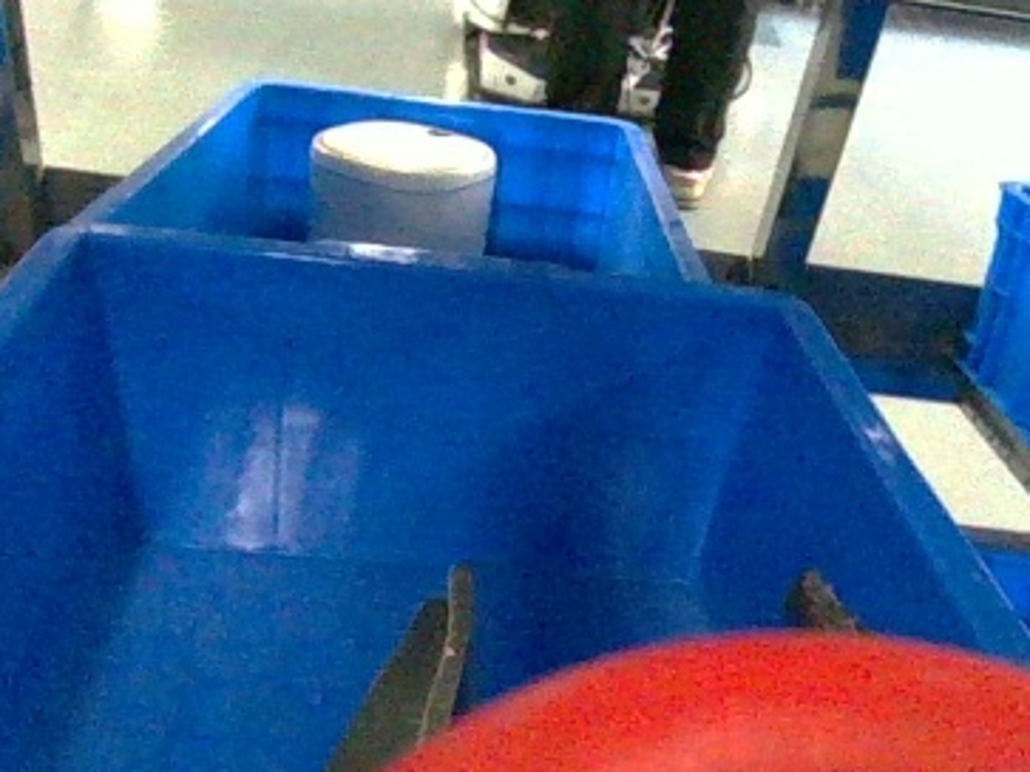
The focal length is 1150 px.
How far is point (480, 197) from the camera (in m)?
0.870
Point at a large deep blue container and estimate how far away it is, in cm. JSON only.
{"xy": [302, 395], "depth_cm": 56.1}
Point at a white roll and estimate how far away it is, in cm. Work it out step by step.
Location: (404, 191)
Edge pixels: (310, 176), (491, 196)
Size in pixels = sqrt((491 - 310)^2 + (196 - 176)^2) = 182 px
True size ≈ 13.6 cm
Distance = focal length * true size / size in pixels = 1150 * 13.6 / 182 = 85.9 cm
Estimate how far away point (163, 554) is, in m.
0.587
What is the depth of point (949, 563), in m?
0.369
